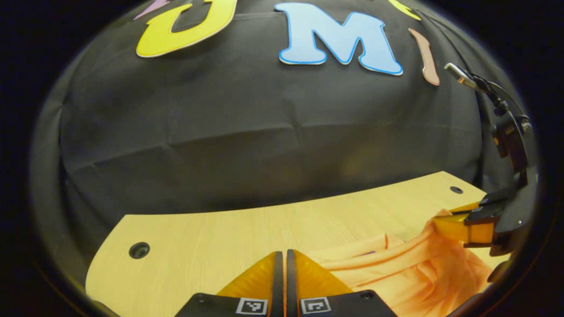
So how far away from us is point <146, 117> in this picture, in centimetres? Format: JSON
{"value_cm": 31.6}
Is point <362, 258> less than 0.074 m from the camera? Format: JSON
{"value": false}
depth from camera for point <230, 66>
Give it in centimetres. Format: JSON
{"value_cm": 32.7}
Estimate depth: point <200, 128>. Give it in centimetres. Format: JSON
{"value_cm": 35.3}
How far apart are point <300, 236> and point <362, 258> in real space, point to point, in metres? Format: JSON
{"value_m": 0.116}
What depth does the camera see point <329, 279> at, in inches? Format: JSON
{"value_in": 3.0}
